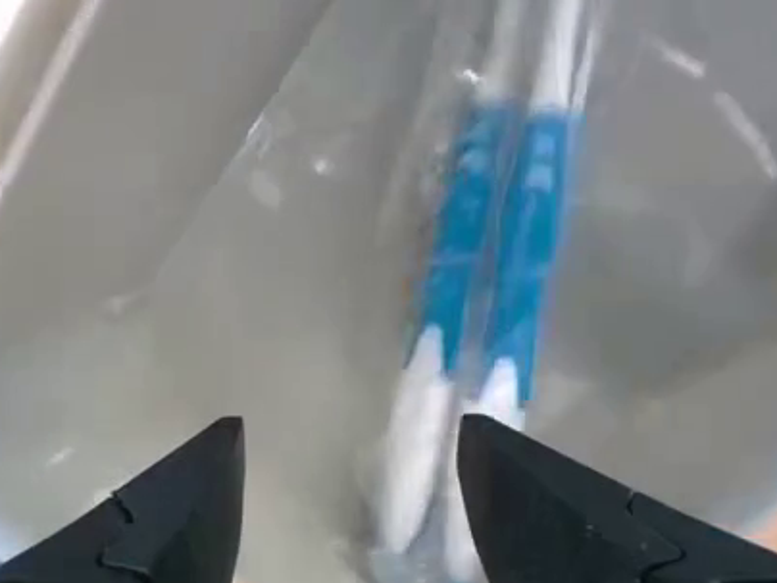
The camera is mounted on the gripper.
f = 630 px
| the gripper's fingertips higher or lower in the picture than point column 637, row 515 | higher |
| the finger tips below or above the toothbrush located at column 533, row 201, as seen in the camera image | below |
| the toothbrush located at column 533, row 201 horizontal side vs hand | right |
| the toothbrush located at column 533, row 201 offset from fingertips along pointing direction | 3.7 centimetres |
